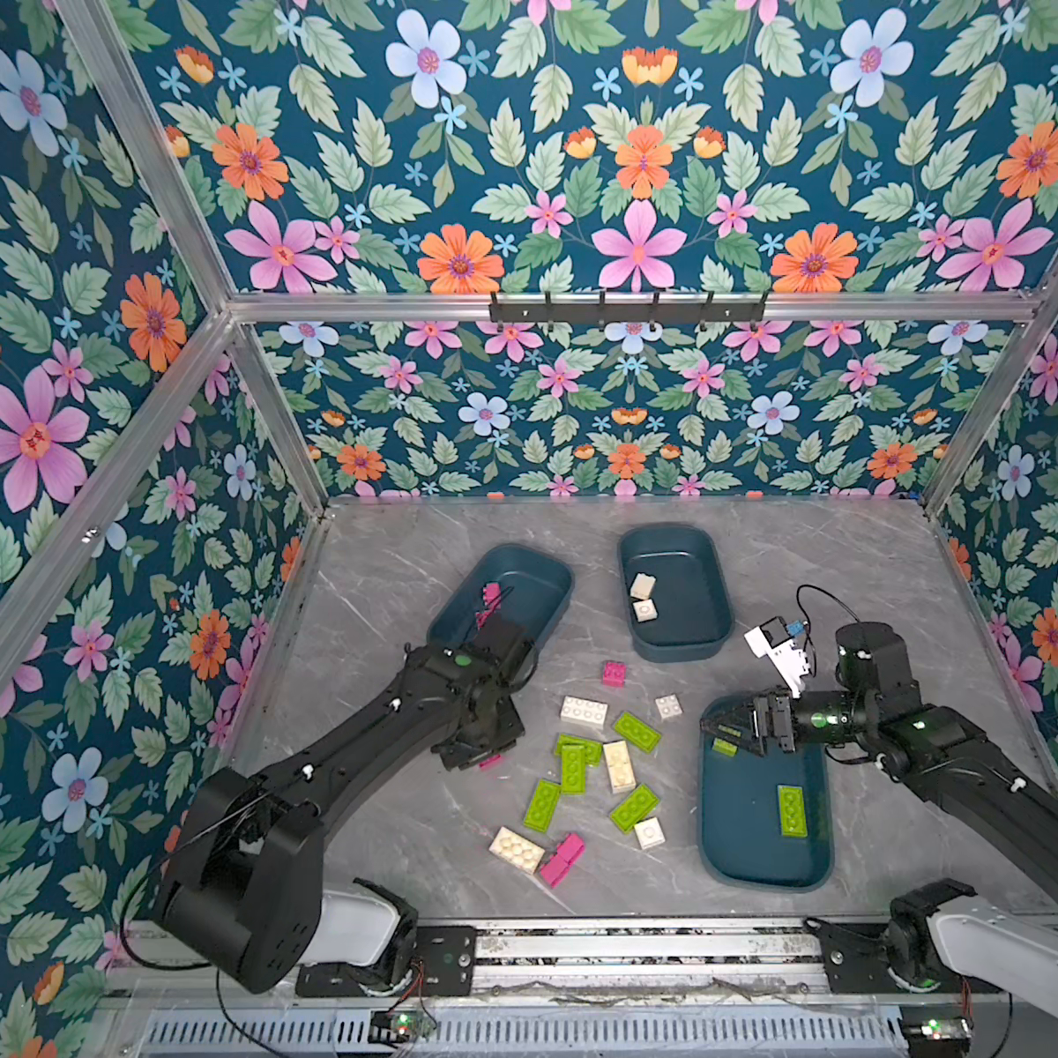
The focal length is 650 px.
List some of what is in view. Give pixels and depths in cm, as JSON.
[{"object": "white square brick", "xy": [643, 584], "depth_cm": 108.0}, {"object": "black bracket on rail", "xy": [547, 311], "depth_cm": 93.4}, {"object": "pink long brick", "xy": [555, 868], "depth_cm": 79.7}, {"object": "white small brick", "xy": [650, 833], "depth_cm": 84.0}, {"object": "cream long brick", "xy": [619, 764], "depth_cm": 89.7}, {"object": "green flat brick", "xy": [593, 751], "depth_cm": 91.2}]
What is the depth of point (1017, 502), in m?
1.033
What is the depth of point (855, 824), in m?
0.852
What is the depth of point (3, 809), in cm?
62.1
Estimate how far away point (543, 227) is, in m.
0.866
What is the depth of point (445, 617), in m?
0.981
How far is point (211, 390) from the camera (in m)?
0.951
